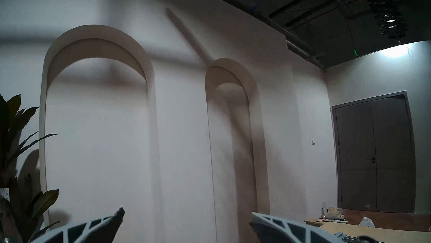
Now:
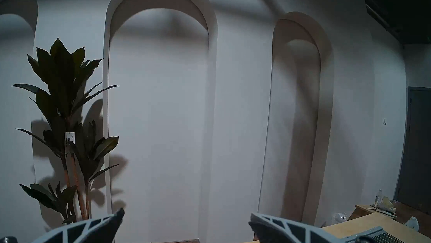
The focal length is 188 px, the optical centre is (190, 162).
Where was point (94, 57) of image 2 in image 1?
[30, 105]
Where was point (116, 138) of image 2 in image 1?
[56, 192]
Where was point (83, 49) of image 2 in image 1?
[19, 96]
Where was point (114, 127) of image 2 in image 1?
[54, 179]
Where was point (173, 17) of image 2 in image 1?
[111, 66]
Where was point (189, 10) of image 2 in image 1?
[126, 60]
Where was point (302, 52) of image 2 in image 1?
[231, 94]
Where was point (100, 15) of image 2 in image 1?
[38, 63]
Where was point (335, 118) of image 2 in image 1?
[269, 146]
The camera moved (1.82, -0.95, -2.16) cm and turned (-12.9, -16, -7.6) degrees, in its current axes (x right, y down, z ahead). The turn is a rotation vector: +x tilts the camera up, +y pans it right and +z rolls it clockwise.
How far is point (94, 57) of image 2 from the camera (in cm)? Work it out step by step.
Same point in image 1: (30, 105)
Lens distortion: too large to triangulate
Depth ≈ 115.8 cm
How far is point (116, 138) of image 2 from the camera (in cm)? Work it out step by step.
Same point in image 1: (56, 192)
Lens distortion: too large to triangulate
Depth ≈ 121.6 cm
